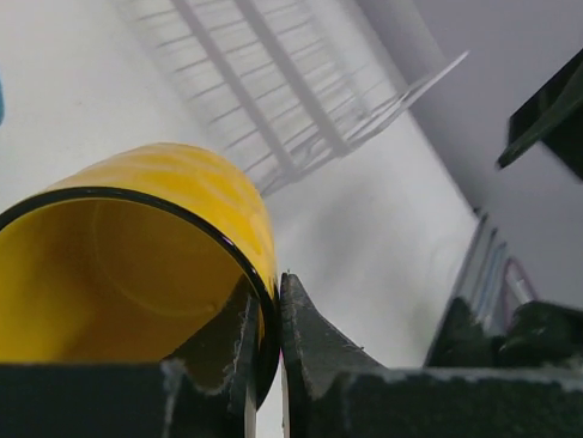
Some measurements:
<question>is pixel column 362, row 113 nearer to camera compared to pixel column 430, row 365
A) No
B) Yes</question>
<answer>A)</answer>
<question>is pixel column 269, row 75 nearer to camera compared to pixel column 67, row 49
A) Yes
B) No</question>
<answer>B)</answer>
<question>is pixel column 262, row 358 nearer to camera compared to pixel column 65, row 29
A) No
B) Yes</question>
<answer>B)</answer>
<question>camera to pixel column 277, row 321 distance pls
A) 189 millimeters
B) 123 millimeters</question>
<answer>B)</answer>
